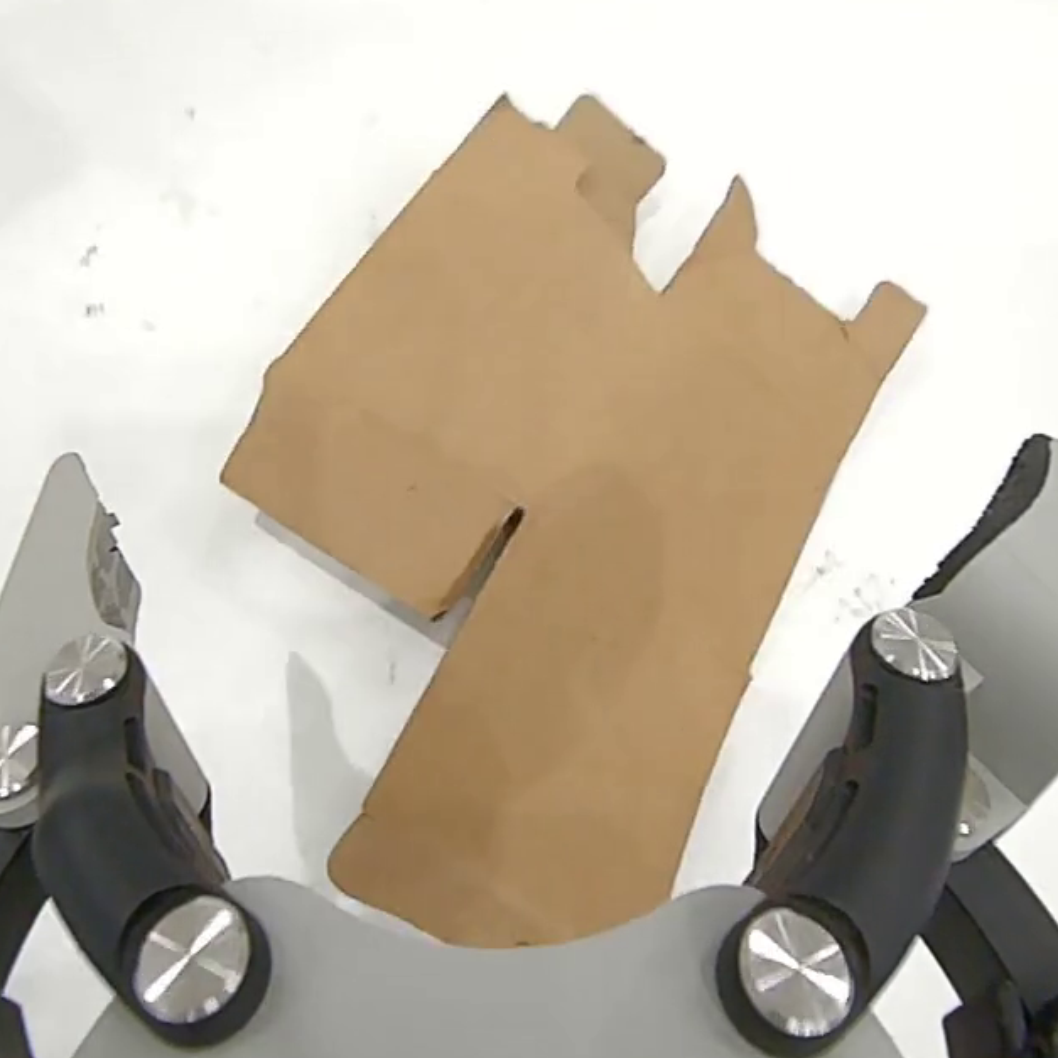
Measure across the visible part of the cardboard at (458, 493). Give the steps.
Physical size ≈ 15.7 cm
Opposite edges: (257, 406), (765, 627)
Size in the image = √((765 - 257)² + (627 - 406)²) = 554 px
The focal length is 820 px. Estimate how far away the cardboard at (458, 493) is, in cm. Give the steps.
Distance from the camera = focal length · physical size / size in the image = 820 · 15.7 / 554 = 23.2 cm
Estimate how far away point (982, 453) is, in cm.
26.6
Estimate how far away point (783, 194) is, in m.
0.30
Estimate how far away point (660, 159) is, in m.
0.28
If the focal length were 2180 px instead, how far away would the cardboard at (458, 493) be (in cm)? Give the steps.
Distance from the camera = focal length · physical size / size in the image = 2180 · 15.7 / 554 = 61.8 cm
